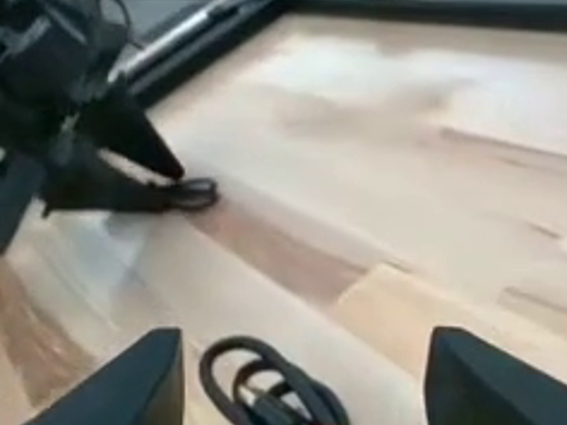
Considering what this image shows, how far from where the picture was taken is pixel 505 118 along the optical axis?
17.12 inches

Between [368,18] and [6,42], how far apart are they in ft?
1.062

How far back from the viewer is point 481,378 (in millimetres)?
89

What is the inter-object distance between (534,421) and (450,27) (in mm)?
520

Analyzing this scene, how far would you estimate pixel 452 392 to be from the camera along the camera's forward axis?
3.79 inches

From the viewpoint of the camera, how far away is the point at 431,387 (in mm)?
106

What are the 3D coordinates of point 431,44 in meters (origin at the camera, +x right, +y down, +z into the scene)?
(0.101, -0.116, 0.558)

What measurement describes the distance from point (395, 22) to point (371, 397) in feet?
1.266

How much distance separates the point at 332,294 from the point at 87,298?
6.89 inches

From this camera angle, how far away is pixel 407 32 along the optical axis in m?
0.592

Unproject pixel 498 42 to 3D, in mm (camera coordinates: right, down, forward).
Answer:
(135, -107, 514)

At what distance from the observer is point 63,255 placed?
0.536 meters

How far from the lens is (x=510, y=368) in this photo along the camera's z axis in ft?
0.306

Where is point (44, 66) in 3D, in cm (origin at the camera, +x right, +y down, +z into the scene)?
(-13.2, -8.1, 43.1)

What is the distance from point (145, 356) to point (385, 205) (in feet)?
1.076

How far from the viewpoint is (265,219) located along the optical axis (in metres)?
0.458

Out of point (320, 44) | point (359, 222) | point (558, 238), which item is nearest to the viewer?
point (558, 238)

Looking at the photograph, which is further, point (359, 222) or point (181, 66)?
point (181, 66)

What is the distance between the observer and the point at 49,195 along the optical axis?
47.4 cm

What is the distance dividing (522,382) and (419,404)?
8.34 inches

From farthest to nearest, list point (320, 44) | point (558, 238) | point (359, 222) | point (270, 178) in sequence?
point (320, 44) > point (270, 178) > point (359, 222) > point (558, 238)

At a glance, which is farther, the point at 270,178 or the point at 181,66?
the point at 181,66

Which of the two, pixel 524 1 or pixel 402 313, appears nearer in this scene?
pixel 402 313
